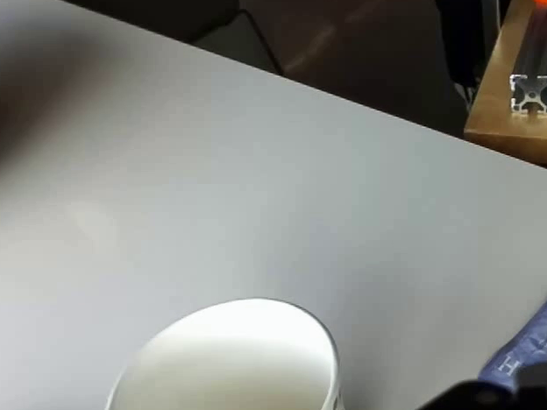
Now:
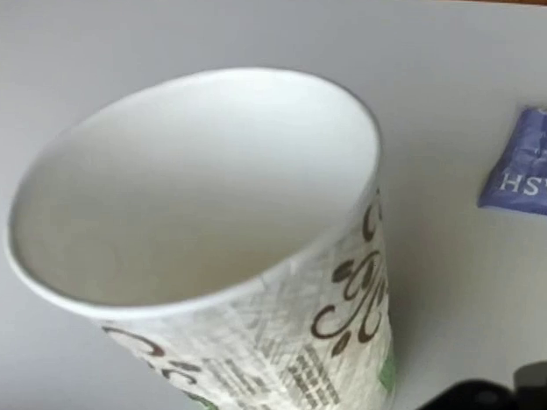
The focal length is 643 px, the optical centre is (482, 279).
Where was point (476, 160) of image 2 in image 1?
[494, 332]
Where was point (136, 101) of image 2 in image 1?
[215, 309]
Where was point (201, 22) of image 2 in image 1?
[348, 142]
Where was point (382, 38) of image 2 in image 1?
[472, 194]
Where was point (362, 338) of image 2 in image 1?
out of view
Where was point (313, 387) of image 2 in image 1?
out of view
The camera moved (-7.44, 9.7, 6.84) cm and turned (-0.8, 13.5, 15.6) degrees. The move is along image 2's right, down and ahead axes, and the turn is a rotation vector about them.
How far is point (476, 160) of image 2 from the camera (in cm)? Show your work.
Same point in image 1: (494, 332)
Lens distortion: small
Without the rotation = (494, 332) rotated by (0.8, -13.5, -15.6) degrees = (355, 340)
Disparity in y = 340 - 160 = 180 px
Pixels from centre = 340 - 279 = 61 px
Depth = (focal length * move down - pixels from centre * move ahead) / disparity = (643 * 9.7 - 61 * 6.84) / 180 = (6237.1 - 417.24) / 180 = 5819.86 / 180 = 32.3 cm
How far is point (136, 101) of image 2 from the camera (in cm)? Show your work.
Same point in image 1: (215, 309)
Lens distortion: small
Without the rotation = (215, 309) rotated by (0.8, -13.5, -15.6) degrees = (37, 406)
Disparity in y = 406 - 101 = 305 px
Pixels from centre = 406 - 279 = 127 px
Depth = (focal length * move down - pixels from centre * move ahead) / disparity = (643 * 9.7 - 127 * 6.84) / 305 = (6237.1 - 868.68) / 305 = 5368.42 / 305 = 17.6 cm
